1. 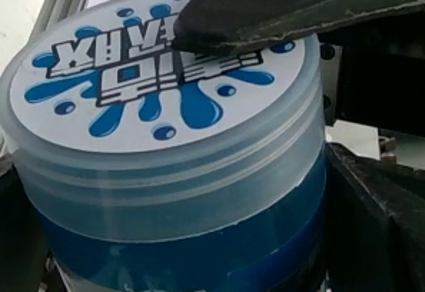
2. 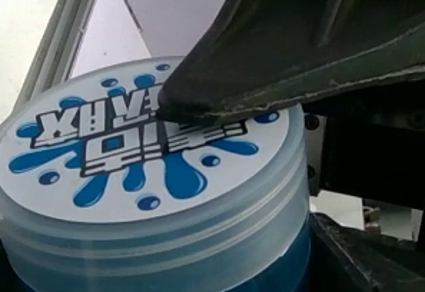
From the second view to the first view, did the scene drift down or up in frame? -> up
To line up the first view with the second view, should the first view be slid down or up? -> down
